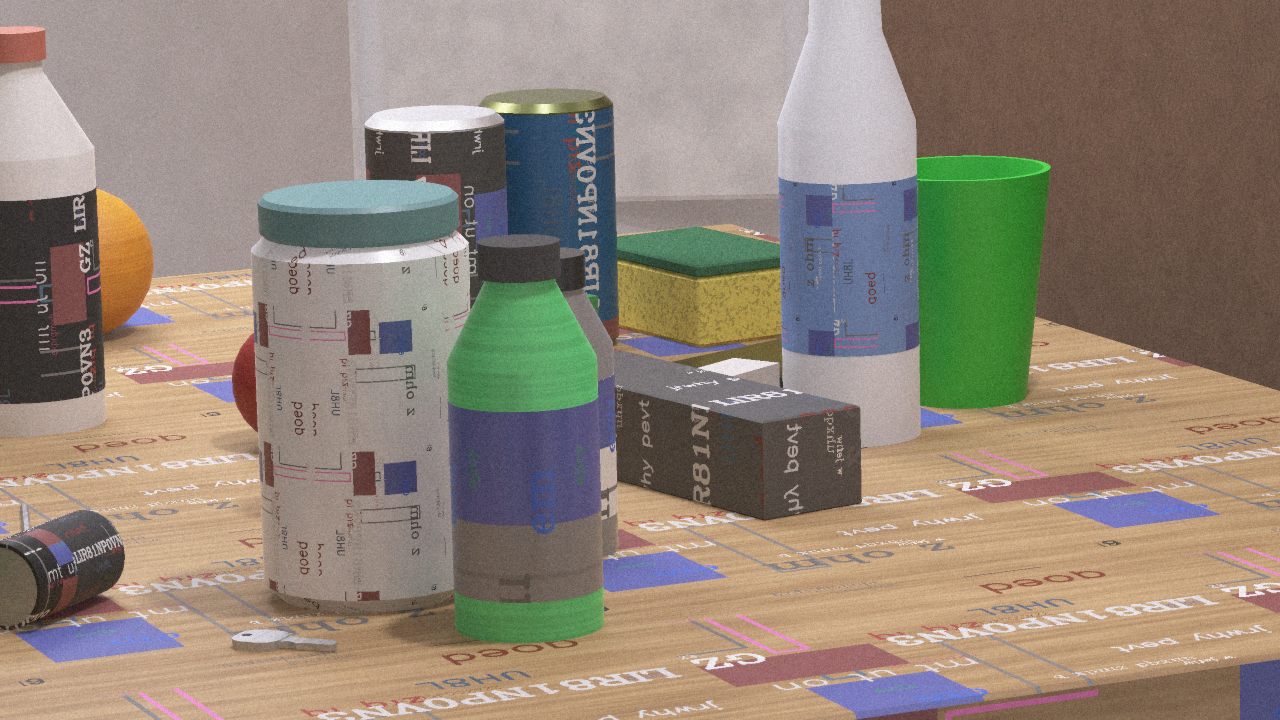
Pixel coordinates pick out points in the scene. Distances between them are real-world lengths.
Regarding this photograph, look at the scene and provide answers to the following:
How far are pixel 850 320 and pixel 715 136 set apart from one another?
7.225 ft

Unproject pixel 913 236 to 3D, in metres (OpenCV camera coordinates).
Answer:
(0.118, -0.053, 2.053)

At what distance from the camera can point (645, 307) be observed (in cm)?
233.2

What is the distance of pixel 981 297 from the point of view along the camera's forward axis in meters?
2.116

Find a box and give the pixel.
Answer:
[733,440]

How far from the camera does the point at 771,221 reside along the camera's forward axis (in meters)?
4.372

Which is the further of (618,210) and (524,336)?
(618,210)

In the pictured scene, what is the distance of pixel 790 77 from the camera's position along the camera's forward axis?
13.821 ft

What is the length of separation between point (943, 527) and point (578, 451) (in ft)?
0.753

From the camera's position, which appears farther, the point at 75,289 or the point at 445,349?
the point at 75,289

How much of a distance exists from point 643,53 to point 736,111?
0.098 metres

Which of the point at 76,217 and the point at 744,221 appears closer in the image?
the point at 76,217

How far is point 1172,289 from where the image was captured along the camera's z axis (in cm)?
241.1

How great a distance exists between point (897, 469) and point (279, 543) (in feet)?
1.094

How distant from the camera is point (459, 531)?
172.7 centimetres

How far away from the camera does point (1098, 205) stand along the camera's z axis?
8.112 ft

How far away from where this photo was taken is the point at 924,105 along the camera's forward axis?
264.2 centimetres

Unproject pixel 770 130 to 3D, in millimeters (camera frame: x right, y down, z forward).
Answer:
(116, -205, 4233)

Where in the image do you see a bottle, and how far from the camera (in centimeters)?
[524, 454], 170.7 centimeters
